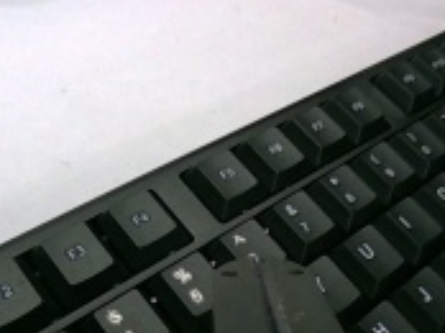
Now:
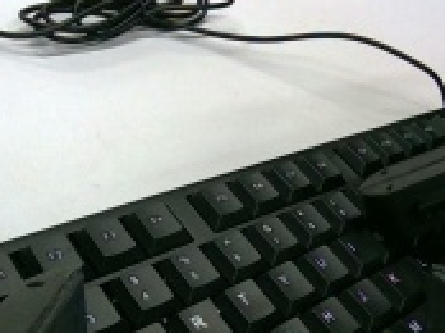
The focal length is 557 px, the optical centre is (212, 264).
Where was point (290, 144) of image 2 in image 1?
[313, 76]
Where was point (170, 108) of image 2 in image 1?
[155, 41]
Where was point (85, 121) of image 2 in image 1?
[46, 72]
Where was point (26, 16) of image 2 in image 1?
out of view
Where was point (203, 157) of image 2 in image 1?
[201, 105]
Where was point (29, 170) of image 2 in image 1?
out of view
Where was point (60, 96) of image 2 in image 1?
[10, 40]
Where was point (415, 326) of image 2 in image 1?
out of view
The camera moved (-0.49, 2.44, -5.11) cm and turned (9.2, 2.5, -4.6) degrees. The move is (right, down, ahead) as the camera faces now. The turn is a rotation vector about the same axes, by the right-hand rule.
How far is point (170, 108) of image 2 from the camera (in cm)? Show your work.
In image 1: (155, 41)
Lens distortion: small
Corrected for the turn = (155, 41) rotated by (-9.2, -2.5, 4.6) degrees = (148, 134)
Disparity in y = 134 - 108 = 26 px
Pixels from centre = 134 - 264 = -130 px
Depth = (focal length × move down - pixels from centre × move ahead) / disparity = (557 × 2.44 - (-130) × (-5.11)) / 26 = (1359.08 - 664.3) / 26 = 694.78 / 26 = 26.7 cm
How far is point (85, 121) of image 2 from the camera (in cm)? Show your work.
In image 1: (46, 72)
Lens distortion: small
Corrected for the turn = (46, 72) rotated by (-9.2, -2.5, 4.6) degrees = (39, 153)
Disparity in x = 39 - 85 = -46 px
Pixels from centre = 39 - 212 = -173 px
Depth = (focal length × move right - pixels from centre × move ahead) / disparity = (557 × (-0.49) - (-173) × (-5.11)) / (-46) = (-272.93 - 884.03) / (-46) = -1156.96 / (-46) = 25.2 cm
